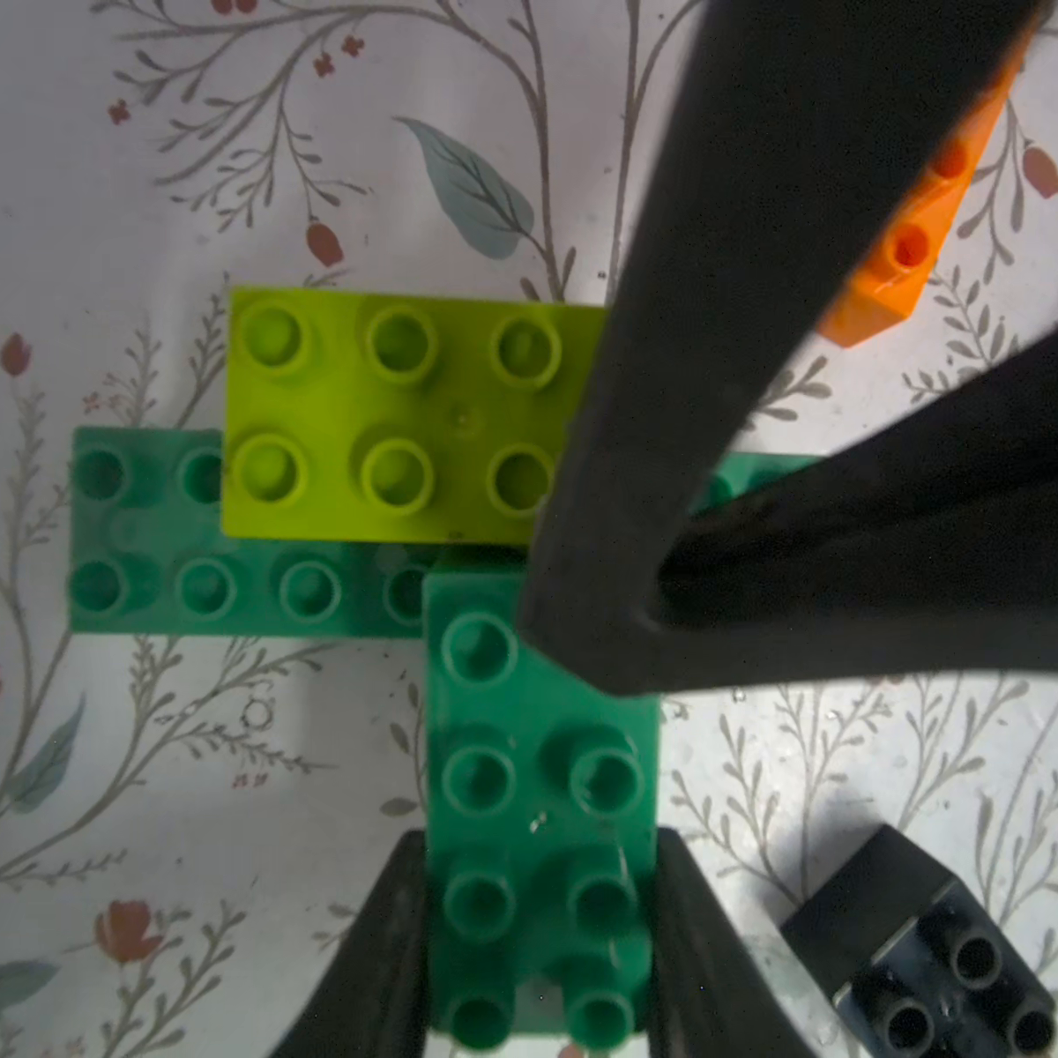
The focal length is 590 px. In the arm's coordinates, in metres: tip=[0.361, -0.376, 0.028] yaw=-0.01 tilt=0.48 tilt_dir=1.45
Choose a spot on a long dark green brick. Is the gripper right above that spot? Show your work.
Long dark green brick: at (156, 549)
Going straight down, the gripper lands at: (549, 857)
Offset right in the picture ~ -0.063 m
Offset up in the picture ~ 0.047 m
Picture right, in the arm's axes = (cos(yaw), sin(yaw)) = (cos(-0.01), sin(-0.01)) = (1.000, -0.010)
Picture up, in the arm's axes = (-sin(yaw), cos(yaw)) = (0.010, 1.000)
Move = offset right * picture right + offset up * picture up = -0.063 * (1.000, -0.010) + 0.047 * (0.010, 1.000) = (-0.063, 0.048) m
Goal = tip + move = (0.361, -0.376) + (-0.063, 0.048) = (0.298, -0.328) m
Distance to move = sqrt((-0.063)**2 + 0.048**2) = 0.079 m
Lined up (within 0.02 m)? 0.079 >= 0.02, so no
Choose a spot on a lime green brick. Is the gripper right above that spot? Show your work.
Lime green brick: at (403, 413)
Going straight down, the gripper lands at: (549, 857)
Offset right in the picture ~ -0.020 m
Offset up in the picture ~ 0.064 m
Picture right, in the arm's axes = (cos(yaw), sin(yaw)) = (cos(-0.01), sin(-0.01)) = (1.000, -0.010)
Picture up, in the arm's axes = (-sin(yaw), cos(yaw)) = (0.010, 1.000)
Move = offset right * picture right + offset up * picture up = -0.020 * (1.000, -0.010) + 0.064 * (0.010, 1.000) = (-0.019, 0.064) m
Goal = tip + move = (0.361, -0.376) + (-0.019, 0.064) = (0.342, -0.312) m
Distance to move = sqrt((-0.019)**2 + 0.064**2) = 0.067 m
Lined up (within 0.02 m)? 0.067 >= 0.02, so no
